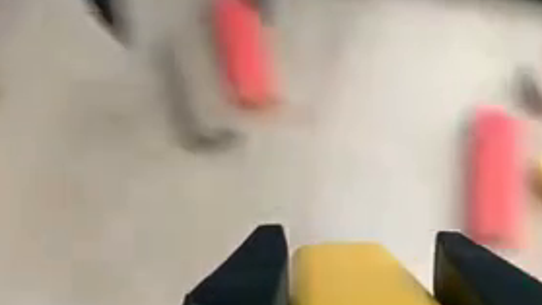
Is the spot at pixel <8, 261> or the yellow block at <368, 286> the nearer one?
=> yellow block at <368, 286>
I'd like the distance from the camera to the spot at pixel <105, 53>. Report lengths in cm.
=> 37.1
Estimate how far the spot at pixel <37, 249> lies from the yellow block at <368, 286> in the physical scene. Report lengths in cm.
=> 25.4
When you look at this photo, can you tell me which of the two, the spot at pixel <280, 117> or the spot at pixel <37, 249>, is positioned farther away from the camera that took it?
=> spot at pixel <280, 117>
